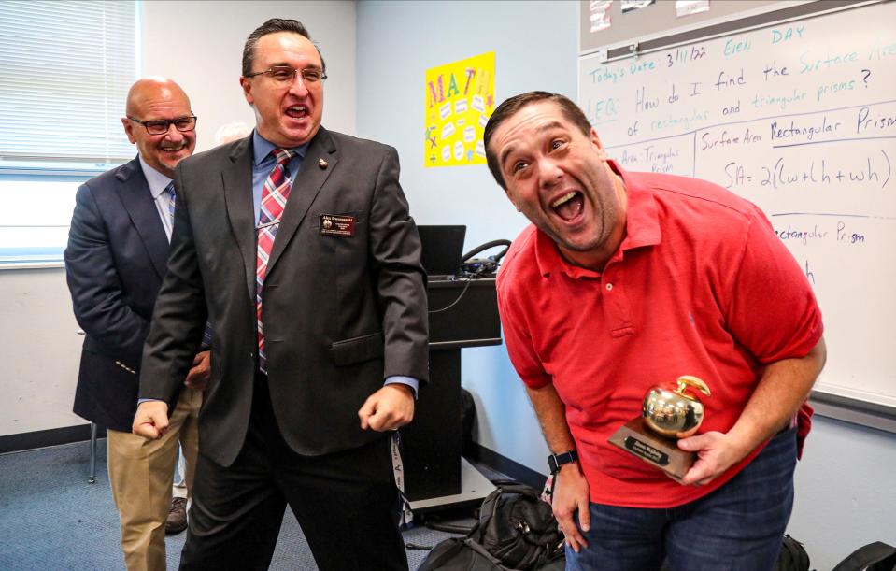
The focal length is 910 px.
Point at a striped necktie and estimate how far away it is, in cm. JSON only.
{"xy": [268, 233], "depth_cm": 175.0}
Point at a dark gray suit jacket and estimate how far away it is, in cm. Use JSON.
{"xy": [303, 295], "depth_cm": 171.0}
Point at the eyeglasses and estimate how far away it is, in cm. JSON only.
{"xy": [291, 73], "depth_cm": 180.4}
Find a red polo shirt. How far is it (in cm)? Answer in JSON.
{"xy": [657, 321], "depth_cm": 145.2}
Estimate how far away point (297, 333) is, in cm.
171.0
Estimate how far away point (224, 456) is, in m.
1.756
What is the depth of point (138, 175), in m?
2.172
